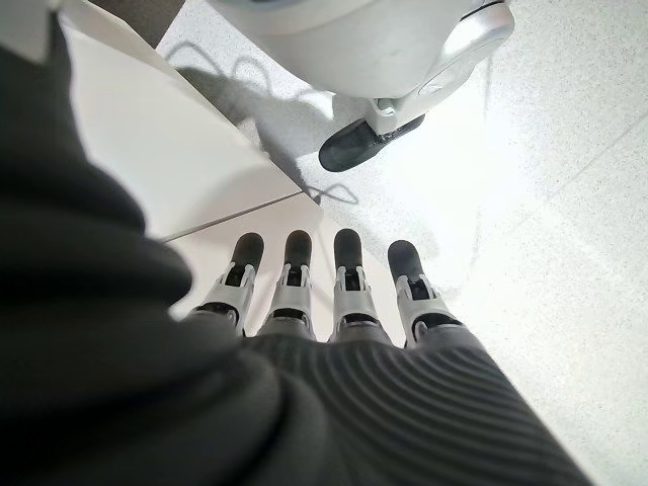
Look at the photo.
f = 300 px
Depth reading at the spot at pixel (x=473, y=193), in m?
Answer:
Around 0.487 meters.
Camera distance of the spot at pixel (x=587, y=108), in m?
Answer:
Depth: 0.429 meters.
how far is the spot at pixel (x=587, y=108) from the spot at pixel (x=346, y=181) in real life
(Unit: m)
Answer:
Estimated: 0.359 meters.
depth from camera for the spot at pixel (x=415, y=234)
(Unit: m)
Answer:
About 0.516 meters.
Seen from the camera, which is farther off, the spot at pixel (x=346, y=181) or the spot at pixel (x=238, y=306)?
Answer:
The more distant is the spot at pixel (x=346, y=181).
